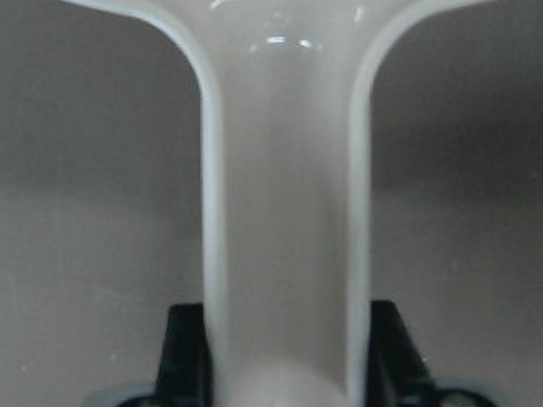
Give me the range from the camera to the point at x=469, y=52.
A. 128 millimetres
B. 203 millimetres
B. 203 millimetres
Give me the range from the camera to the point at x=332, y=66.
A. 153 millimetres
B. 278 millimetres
A. 153 millimetres
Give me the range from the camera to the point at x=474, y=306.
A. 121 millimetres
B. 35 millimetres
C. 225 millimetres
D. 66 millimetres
C. 225 millimetres
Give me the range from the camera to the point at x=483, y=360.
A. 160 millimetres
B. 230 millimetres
B. 230 millimetres
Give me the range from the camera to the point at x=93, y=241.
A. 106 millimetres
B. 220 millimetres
B. 220 millimetres
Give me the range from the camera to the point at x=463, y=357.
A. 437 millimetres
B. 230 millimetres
B. 230 millimetres
